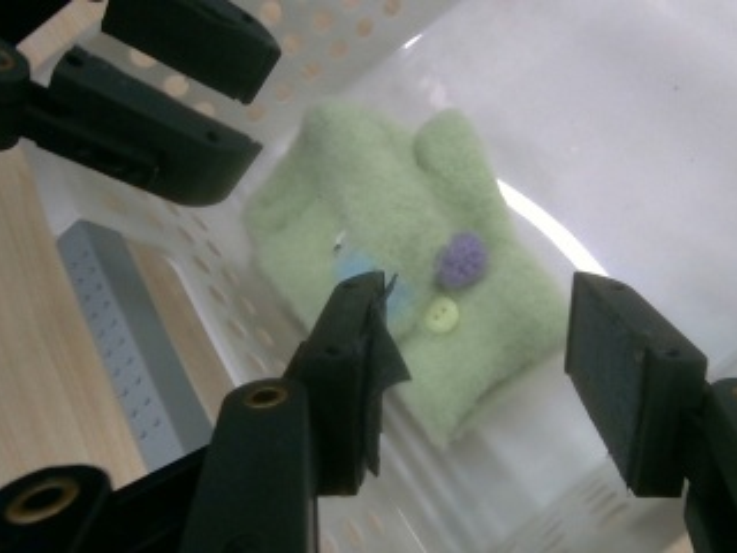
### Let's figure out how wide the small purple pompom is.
0.7 in

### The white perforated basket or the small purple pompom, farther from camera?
the white perforated basket

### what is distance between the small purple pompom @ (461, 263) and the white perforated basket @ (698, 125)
4.6 in

